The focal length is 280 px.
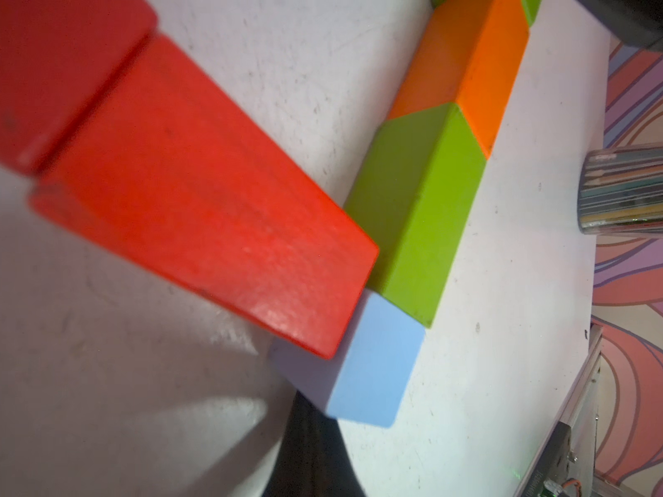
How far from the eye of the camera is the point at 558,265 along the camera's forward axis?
0.28m

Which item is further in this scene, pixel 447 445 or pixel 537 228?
pixel 537 228

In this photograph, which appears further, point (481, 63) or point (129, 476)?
point (481, 63)

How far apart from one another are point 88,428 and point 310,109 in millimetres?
93

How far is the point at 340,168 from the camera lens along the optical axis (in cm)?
9.3

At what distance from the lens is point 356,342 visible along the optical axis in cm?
6.9

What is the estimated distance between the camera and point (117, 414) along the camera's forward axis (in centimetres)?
6.0

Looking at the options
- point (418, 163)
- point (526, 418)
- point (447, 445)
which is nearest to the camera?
point (418, 163)

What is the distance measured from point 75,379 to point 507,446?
29.8 cm

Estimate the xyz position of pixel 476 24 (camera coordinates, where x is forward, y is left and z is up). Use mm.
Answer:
(96, -48, 70)

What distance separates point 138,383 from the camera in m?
0.06

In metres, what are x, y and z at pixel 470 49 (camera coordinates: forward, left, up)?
(0.093, -0.044, 0.060)

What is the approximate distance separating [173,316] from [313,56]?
7.8 cm

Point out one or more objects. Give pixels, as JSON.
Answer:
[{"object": "red brick", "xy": [202, 207]}]

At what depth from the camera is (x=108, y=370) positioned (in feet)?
0.19

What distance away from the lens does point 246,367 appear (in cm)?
8.0

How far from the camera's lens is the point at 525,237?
0.22 meters

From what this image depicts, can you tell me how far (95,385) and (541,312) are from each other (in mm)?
312
